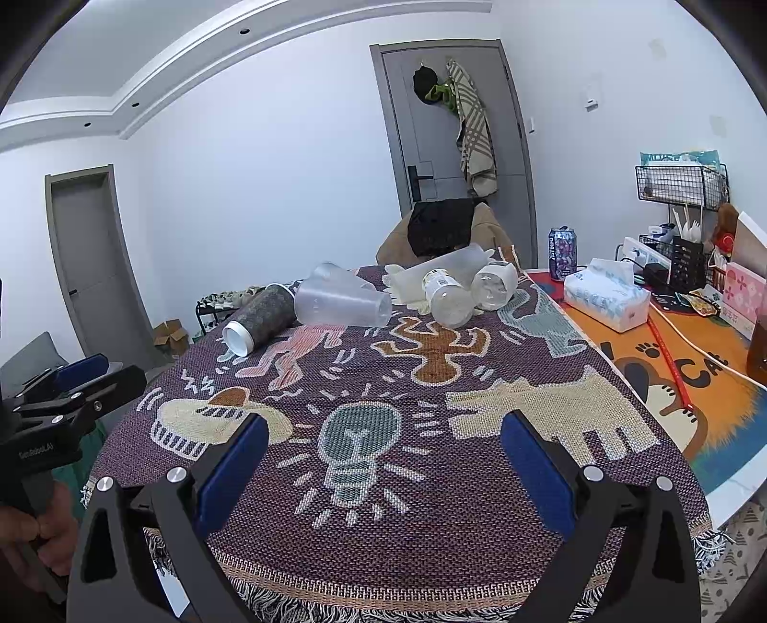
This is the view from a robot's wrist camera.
Input: Tell me if the frosted plastic cup near (x=323, y=301) would slide into a 4 cm opening without touching the sides. Answer in JSON.
Output: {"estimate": false}
Input: The soda can near (x=563, y=258) or the tissue box near (x=603, y=291): which one is farther away from the camera? Answer in JSON.
Output: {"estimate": "soda can"}
Input: What distance separates the patterned cloth near (x=384, y=502) from the camera, in centimeters? Answer in JSON.
Output: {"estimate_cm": 19}
